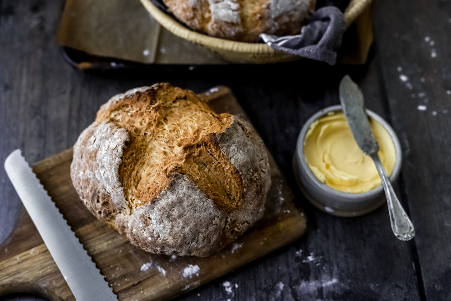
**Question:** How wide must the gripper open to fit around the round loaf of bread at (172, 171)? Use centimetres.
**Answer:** roughly 18.2 cm

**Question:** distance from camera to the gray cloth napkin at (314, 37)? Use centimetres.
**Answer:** roughly 54.1 cm

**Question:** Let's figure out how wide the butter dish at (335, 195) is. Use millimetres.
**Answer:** roughly 102 mm

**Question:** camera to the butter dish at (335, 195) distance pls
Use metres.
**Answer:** roughly 0.525 m

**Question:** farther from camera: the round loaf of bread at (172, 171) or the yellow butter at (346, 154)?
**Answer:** the yellow butter

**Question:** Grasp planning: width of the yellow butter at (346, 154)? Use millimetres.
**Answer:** roughly 96 mm

